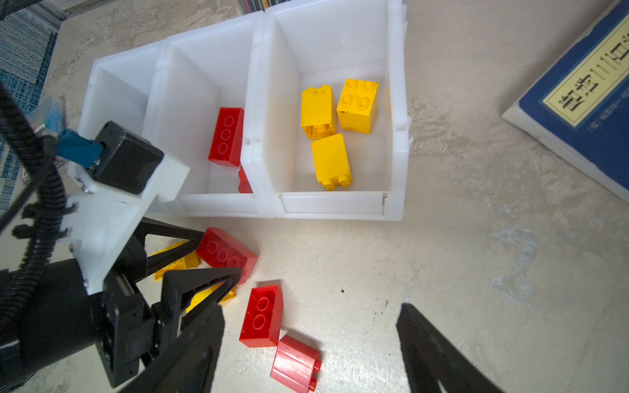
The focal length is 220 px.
Sweeping your gaze down the frame from its upper edge, which would you notice first, the red lego at pixel x=265, y=307 or the yellow square brick at pixel x=317, y=111?
Answer:
The yellow square brick.
A scanner reads this picture one horizontal line at a time, beginning with the bottom line. Which of the yellow square brick at pixel x=317, y=111 or the red lego at pixel x=265, y=307 does it reach first?
Answer:
The red lego.
